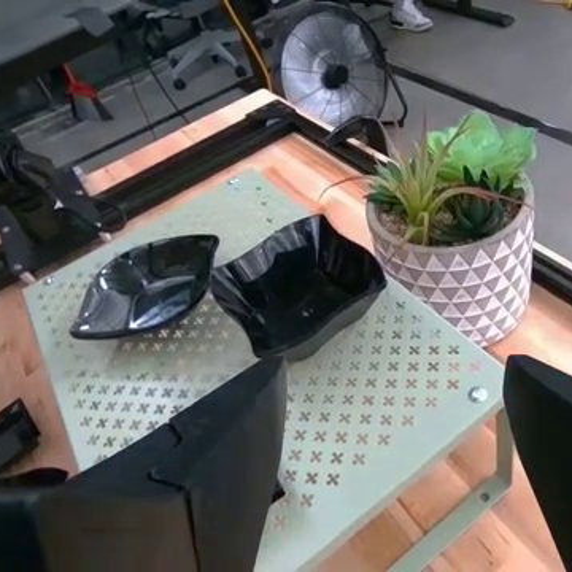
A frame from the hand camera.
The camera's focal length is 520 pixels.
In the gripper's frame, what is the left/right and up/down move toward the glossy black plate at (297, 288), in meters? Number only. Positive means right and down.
[-0.048, 0.063]
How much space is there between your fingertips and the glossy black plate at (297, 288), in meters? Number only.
0.232
